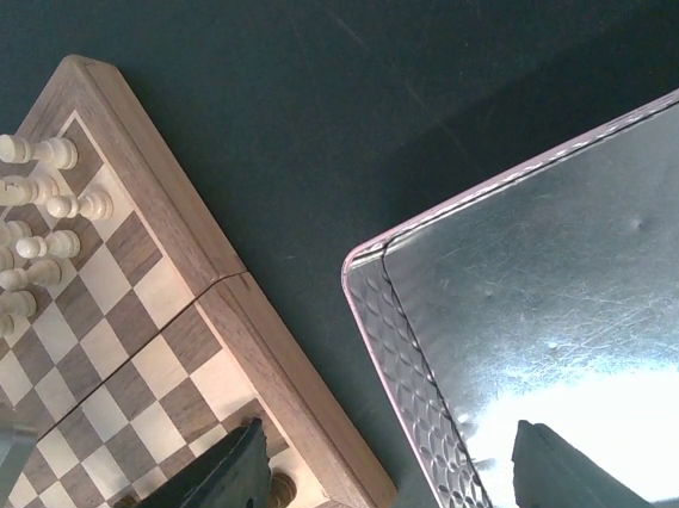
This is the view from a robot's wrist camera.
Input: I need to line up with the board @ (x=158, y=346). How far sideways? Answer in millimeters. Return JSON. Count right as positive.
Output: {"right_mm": -124}
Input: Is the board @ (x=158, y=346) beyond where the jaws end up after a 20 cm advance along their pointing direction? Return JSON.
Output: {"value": false}
